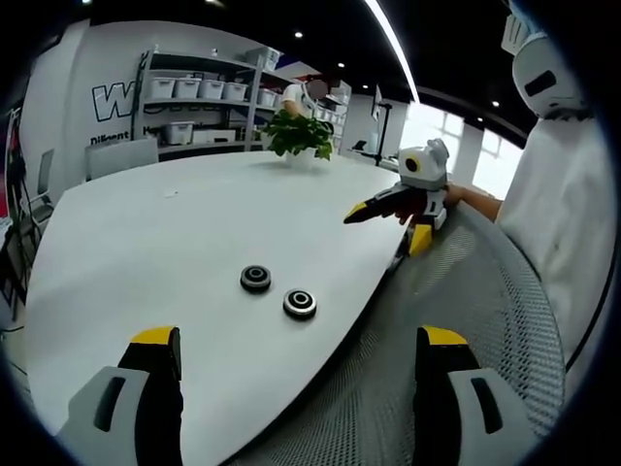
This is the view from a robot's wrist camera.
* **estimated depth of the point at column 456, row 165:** 400.1 cm.
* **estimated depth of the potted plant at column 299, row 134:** 88.7 cm.
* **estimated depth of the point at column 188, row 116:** 202.2 cm.
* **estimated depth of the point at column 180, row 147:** 179.8 cm.
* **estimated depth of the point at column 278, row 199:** 59.8 cm.
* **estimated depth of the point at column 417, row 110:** 411.3 cm.
